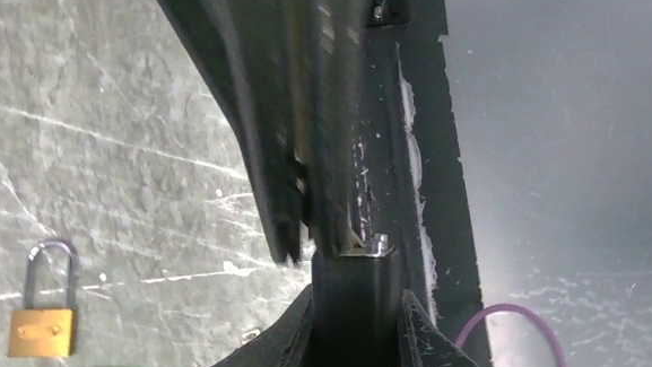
how long is the brass padlock actually, not in the image
In centimeters, please.
=> 11.6 cm
Can the hand, opened 2 cm, get around the brass padlock?
=> no
From this vantage point, how far off is the brass padlock in centimeters?
=> 46.6 cm
